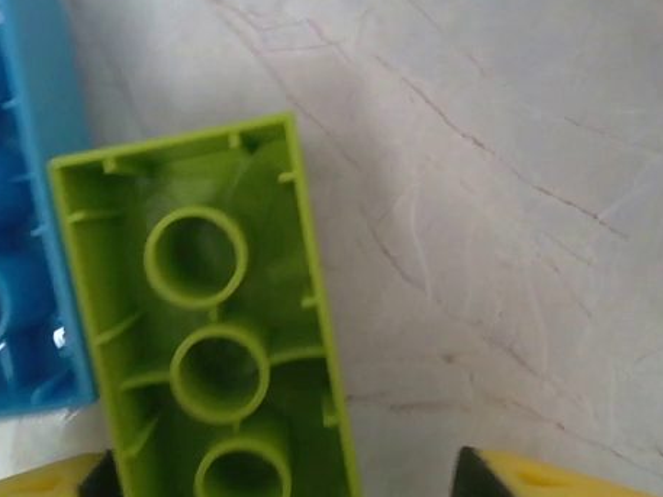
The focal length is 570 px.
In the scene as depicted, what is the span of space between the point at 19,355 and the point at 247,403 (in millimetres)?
34

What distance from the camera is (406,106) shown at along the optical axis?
0.093m

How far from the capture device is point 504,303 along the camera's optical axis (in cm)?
9.7

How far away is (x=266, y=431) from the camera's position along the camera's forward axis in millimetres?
82

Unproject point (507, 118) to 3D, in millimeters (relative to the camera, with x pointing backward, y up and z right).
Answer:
(-94, 21, 28)

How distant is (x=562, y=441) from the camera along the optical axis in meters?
0.100

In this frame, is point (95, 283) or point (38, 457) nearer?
point (95, 283)

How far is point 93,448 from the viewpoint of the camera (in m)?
0.095

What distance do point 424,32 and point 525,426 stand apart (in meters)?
0.067

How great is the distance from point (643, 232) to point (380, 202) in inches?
1.69

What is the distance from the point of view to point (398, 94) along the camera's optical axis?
0.093 metres

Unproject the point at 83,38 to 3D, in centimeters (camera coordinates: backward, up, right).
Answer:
(-8.9, 3.4, -4.0)

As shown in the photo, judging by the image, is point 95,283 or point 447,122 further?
point 447,122

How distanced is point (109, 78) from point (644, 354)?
99 mm

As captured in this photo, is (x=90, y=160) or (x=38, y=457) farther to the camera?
(x=38, y=457)

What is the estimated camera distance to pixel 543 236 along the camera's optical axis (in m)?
0.096

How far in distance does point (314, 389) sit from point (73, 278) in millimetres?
43

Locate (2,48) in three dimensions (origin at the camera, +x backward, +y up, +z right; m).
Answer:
(-0.080, 0.030, -0.049)

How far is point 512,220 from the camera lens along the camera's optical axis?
0.096 meters

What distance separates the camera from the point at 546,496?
74 mm
